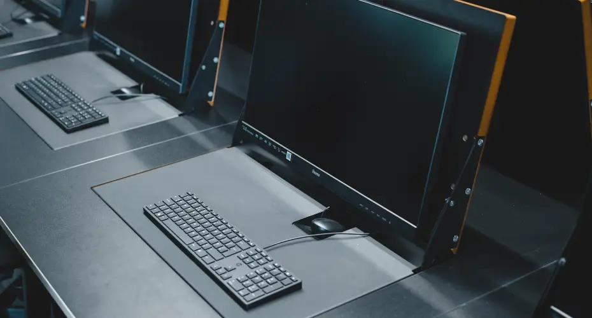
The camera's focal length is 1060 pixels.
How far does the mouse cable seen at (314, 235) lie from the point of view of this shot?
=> ~2.67 m.
